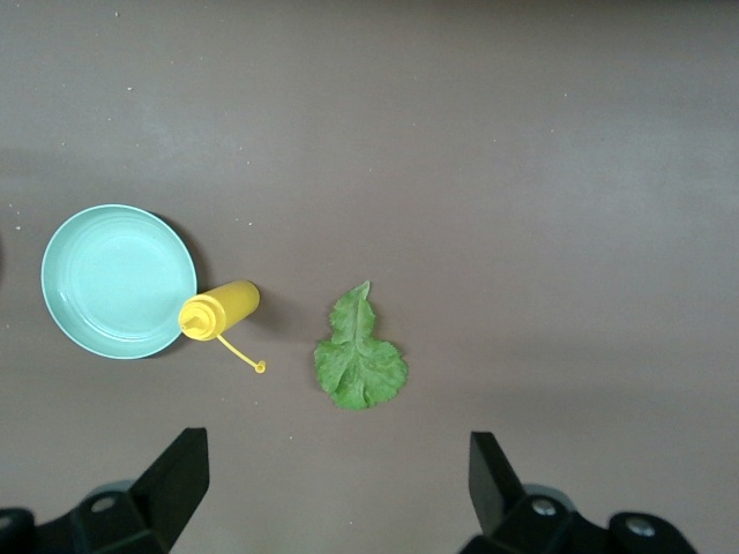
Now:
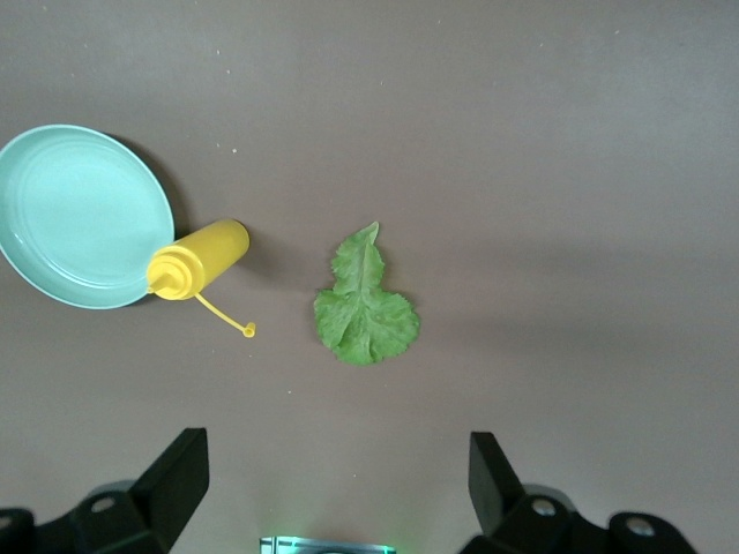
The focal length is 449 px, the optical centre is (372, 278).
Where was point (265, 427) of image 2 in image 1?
[267, 474]
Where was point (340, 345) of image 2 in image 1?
[336, 391]
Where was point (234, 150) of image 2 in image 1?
[250, 223]
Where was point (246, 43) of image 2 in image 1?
[263, 141]
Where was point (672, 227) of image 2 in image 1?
[617, 282]
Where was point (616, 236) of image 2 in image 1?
[570, 289]
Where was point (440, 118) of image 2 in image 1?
[418, 196]
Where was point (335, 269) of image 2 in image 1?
[333, 322]
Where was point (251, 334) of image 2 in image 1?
[262, 370]
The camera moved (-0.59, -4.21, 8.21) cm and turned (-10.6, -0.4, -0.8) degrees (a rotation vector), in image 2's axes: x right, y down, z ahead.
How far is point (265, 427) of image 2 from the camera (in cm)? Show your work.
In image 1: (267, 474)
Lens distortion: small
With the camera's turn undone = (267, 474) rotated by (10.6, 0.4, 0.8) degrees = (274, 380)
Parallax in y = 380 - 427 = -47 px
Pixels from centre = 380 - 278 = 102 px
Depth = (focal length × move down - pixels from centre × move ahead) / parallax = (449 × (-4.21) - 102 × 8.21) / (-47) = (-1890.29 - 837.42) / (-47) = -2727.71 / (-47) = 58.0 cm
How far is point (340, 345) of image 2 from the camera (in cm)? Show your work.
In image 1: (336, 391)
Lens distortion: small
With the camera's turn undone = (336, 391) rotated by (10.6, 0.4, 0.8) degrees = (339, 305)
Parallax in y = 305 - 345 = -40 px
Pixels from centre = 305 - 278 = 27 px
Depth = (focal length × move down - pixels from centre × move ahead) / parallax = (449 × (-4.21) - 27 × 8.21) / (-40) = (-1890.29 - 221.67) / (-40) = -2111.96 / (-40) = 52.8 cm
